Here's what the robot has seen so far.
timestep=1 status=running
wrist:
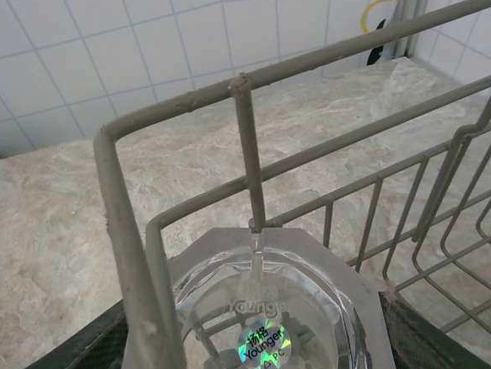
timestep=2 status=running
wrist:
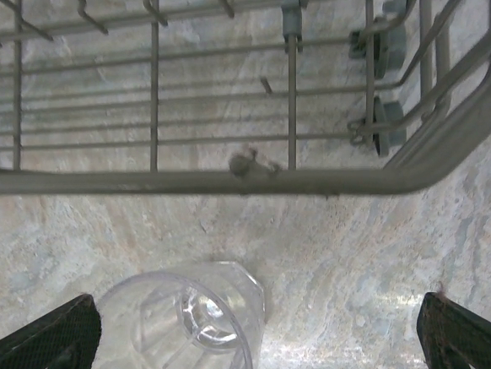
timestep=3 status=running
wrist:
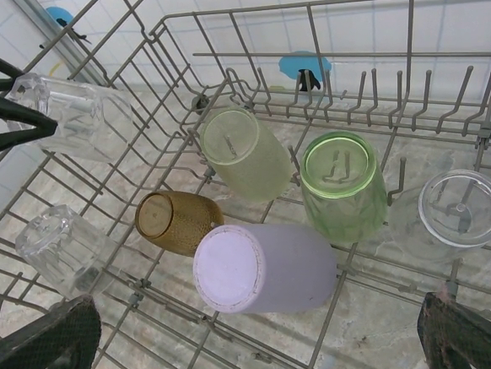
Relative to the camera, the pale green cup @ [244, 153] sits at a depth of 31.2 cm.
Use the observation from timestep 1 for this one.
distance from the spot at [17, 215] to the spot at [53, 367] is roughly 42.0 cm
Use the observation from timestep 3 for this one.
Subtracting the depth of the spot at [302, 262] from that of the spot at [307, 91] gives 26.5 cm.
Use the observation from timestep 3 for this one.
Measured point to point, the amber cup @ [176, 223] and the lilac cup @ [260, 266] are 13.7 cm apart.
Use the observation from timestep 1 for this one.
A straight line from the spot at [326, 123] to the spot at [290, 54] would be 18.2 cm long.
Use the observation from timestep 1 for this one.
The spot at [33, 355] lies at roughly 27.8 cm from the camera.
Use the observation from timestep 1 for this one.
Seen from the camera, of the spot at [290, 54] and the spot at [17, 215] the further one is the spot at [290, 54].
